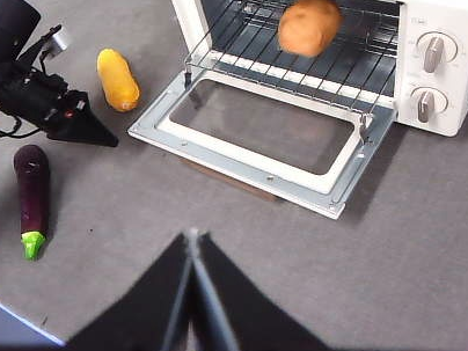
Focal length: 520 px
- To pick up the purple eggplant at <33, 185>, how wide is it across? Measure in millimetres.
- 35 millimetres
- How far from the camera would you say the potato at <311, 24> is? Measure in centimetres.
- 58.7 centimetres
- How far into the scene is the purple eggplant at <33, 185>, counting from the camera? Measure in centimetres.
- 67.3 centimetres
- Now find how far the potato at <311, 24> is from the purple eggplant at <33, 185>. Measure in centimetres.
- 39.7 centimetres
